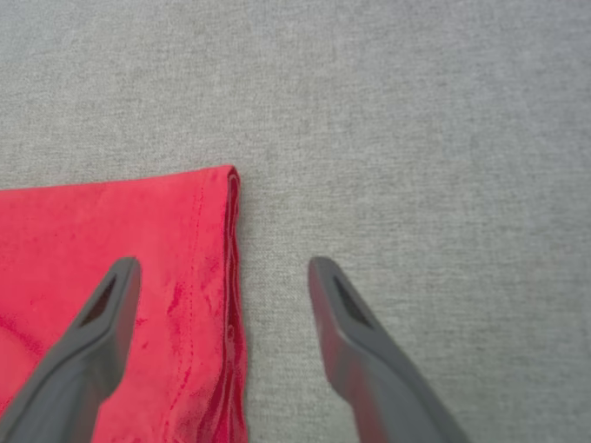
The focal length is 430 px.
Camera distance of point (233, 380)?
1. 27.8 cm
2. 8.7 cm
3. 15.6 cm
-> 3
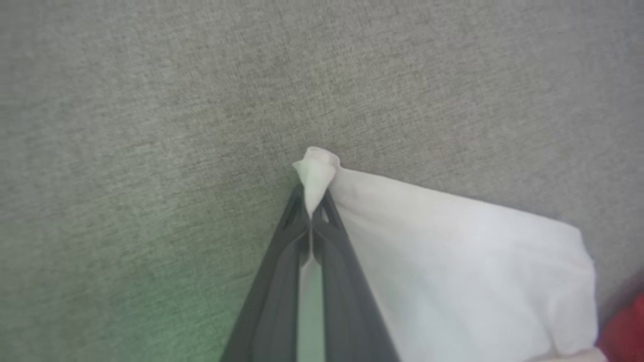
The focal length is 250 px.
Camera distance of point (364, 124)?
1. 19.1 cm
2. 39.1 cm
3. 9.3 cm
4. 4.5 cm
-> 3
